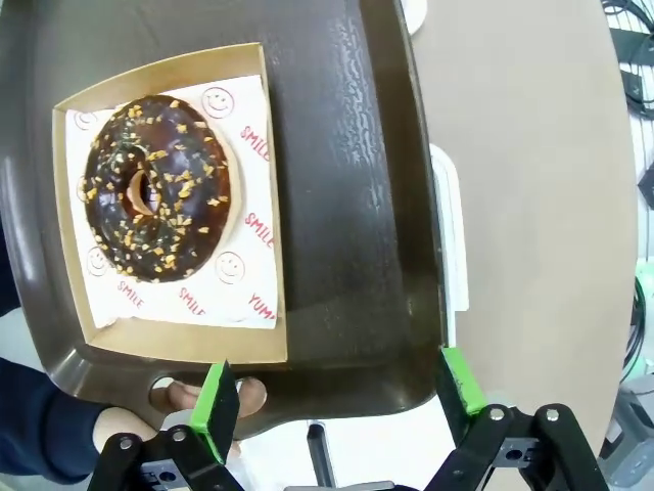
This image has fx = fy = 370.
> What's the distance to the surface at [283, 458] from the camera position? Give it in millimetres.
~464 millimetres.
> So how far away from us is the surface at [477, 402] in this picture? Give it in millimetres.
~98 millimetres.
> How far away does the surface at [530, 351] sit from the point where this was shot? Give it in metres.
~0.396 metres.
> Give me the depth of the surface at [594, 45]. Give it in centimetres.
~31.1 centimetres.
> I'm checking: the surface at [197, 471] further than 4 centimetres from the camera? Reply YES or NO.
YES.
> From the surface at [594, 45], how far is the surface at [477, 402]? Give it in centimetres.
~45.6 centimetres.
